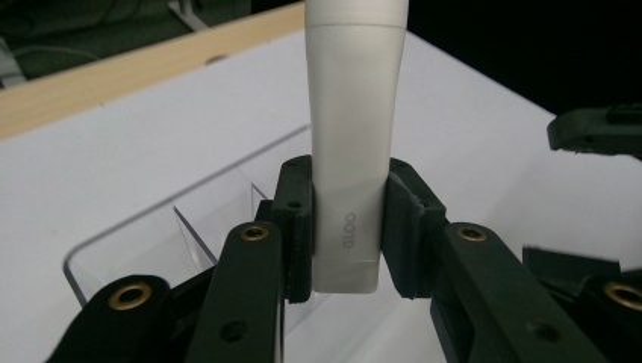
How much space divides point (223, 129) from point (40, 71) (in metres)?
1.384

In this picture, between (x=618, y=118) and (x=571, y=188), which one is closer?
(x=618, y=118)

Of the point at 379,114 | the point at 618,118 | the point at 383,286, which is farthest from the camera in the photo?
the point at 383,286

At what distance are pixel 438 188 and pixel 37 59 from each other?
1612mm

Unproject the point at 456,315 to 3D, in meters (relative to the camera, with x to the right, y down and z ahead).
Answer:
(0.028, 0.028, 0.068)

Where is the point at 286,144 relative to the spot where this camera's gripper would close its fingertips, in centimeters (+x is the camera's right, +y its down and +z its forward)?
(-2.8, -2.2, 6.3)

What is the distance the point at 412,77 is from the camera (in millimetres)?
408

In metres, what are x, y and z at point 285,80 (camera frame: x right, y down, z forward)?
(-0.040, -0.113, 0.367)

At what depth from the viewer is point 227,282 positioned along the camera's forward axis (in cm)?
5.7

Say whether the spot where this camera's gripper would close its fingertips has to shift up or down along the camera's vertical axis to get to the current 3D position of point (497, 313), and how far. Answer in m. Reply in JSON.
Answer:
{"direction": "down", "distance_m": 0.018}

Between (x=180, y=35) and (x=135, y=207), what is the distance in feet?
4.937

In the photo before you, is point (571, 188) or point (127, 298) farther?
point (571, 188)

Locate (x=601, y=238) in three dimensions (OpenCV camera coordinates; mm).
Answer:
(253, 51, 294)

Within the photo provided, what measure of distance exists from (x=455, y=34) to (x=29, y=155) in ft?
2.042

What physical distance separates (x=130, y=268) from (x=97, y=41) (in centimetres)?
163.6

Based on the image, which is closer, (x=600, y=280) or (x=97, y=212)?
(x=600, y=280)

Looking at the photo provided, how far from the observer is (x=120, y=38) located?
4.644ft

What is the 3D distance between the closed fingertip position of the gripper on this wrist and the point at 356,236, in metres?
0.021

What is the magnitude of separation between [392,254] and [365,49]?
55 millimetres

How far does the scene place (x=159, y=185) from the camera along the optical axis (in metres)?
0.262

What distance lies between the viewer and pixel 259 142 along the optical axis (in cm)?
30.5

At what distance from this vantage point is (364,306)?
0.742 ft

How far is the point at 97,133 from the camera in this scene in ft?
0.934

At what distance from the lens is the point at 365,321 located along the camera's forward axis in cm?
22.0

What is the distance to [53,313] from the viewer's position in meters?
0.197

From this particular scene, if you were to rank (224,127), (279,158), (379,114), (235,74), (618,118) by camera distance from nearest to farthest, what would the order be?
(379,114) < (618,118) < (279,158) < (224,127) < (235,74)

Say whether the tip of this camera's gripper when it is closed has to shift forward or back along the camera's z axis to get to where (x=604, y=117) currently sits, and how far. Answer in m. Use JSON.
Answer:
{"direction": "forward", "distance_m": 0.019}
